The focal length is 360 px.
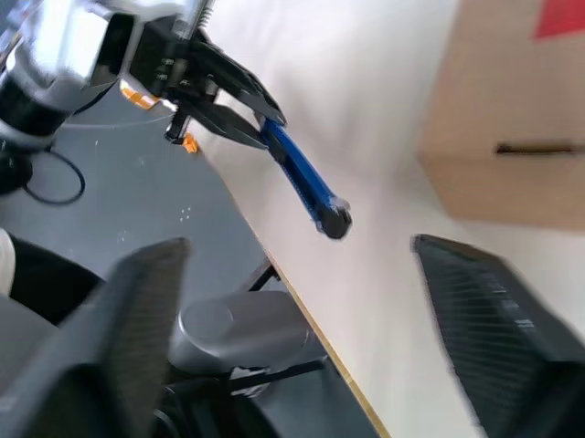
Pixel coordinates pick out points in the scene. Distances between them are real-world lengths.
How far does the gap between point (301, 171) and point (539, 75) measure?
0.323ft

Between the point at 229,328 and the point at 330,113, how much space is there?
0.895ft

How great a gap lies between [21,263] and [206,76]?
546 millimetres

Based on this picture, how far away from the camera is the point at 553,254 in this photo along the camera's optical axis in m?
0.151

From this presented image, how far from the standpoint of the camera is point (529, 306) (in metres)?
0.064

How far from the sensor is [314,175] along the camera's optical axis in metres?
0.168

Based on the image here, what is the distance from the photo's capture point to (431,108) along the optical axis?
5.71 inches

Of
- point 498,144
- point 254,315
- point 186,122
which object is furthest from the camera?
point 254,315

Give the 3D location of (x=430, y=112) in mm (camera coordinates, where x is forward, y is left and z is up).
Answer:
(144, -57, 41)

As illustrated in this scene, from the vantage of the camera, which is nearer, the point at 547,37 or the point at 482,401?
the point at 482,401

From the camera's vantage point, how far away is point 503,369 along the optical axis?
2.57 inches

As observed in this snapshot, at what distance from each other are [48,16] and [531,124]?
21.5 centimetres

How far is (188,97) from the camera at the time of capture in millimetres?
225

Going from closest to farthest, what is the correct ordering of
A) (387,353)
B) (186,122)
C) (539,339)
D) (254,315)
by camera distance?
(539,339)
(387,353)
(186,122)
(254,315)

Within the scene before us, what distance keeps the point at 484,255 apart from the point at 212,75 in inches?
7.30

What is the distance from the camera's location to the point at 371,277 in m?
0.195

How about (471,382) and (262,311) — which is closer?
(471,382)

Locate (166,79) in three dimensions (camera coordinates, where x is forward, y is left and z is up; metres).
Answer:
(0.214, 0.071, 0.081)

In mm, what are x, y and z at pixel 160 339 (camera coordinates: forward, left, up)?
(77, 27, -27)

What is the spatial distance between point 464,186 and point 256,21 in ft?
1.033

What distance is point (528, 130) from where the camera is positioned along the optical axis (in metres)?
0.120

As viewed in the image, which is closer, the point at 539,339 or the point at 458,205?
the point at 539,339

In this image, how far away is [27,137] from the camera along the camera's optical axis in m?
0.313
